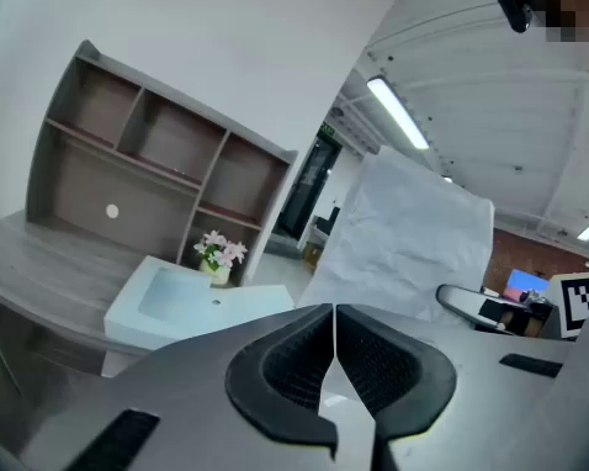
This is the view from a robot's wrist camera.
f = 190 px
The camera depth at the point at <268, 258> is 360.3 cm.
The camera depth at the point at <456, 179> is 271.3 cm.
The camera depth at the point at <454, 64> is 85.8 cm.
The camera depth at the point at <223, 99> is 59.7 cm.
